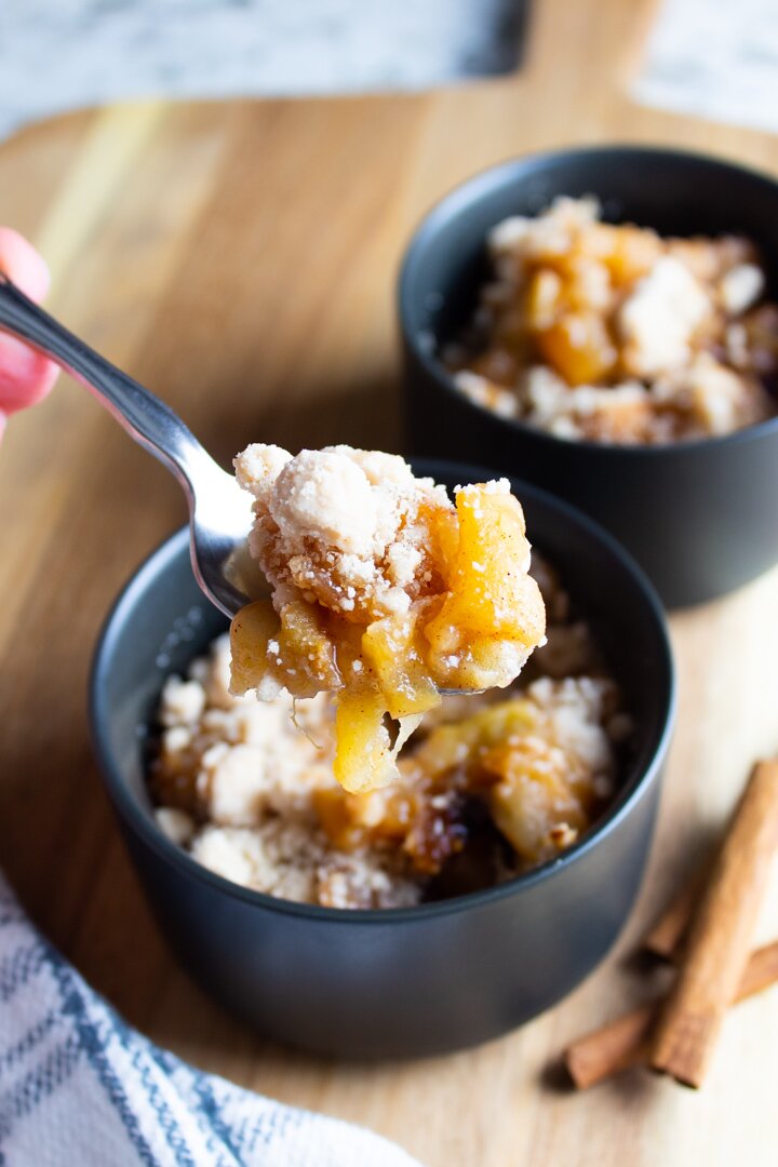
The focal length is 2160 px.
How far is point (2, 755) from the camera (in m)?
0.463
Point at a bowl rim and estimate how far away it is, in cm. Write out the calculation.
Location: (414, 912)
Opposite edges: (97, 758), (675, 711)
Size in pixels = sqrt((675 - 97)^2 + (758 - 711)^2) = 580 px
Real size: about 10.3 cm
Depth = focal length * real size / size in pixels = 2160 * 10.3 / 580 = 38.4 cm
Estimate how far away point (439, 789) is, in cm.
40.2
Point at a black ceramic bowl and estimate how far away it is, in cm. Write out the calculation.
Location: (423, 943)
Opposite edges: (133, 859), (651, 817)
Size in pixels = sqrt((651 - 133)^2 + (859 - 817)^2) = 520 px
Real size: about 9.3 cm
Depth = focal length * real size / size in pixels = 2160 * 9.3 / 520 = 38.6 cm
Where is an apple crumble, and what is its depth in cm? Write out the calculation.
Location: (433, 801)
Opposite edges: (157, 812), (618, 752)
Size in pixels = sqrt((618 - 157)^2 + (812 - 752)^2) = 465 px
Real size: about 8.7 cm
Depth = focal length * real size / size in pixels = 2160 * 8.7 / 465 = 40.4 cm
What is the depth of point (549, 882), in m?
0.369
